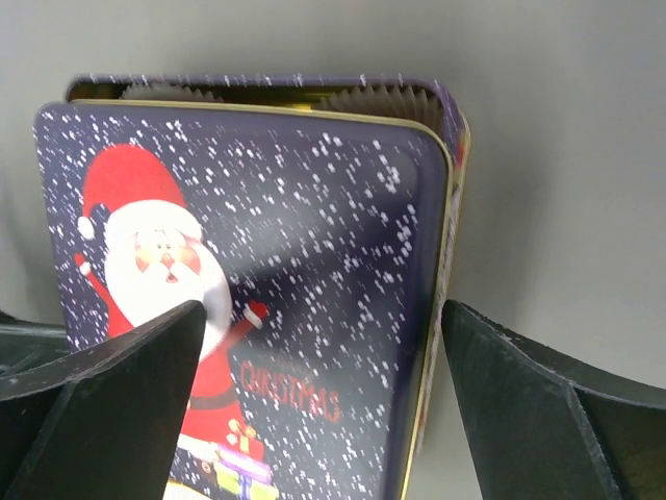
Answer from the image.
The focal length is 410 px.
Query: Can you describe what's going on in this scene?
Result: A dark, festive tin with its lid slightly askew sits between two black gripper fingers on a plain grey surface. The lid shows a waving Santa with presents, white snow specks and red lettering. Some pleated paper is visible inside through the gap at the top.
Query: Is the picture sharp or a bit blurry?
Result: A bit blurry and grainy
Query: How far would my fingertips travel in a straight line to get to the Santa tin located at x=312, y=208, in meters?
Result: 0.042m
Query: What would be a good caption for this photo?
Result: A gripper reaches around a snowy Christmas tin with a cheerful Santa on its lid.
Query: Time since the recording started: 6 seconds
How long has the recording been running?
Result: The recording has been running for 6 seconds.
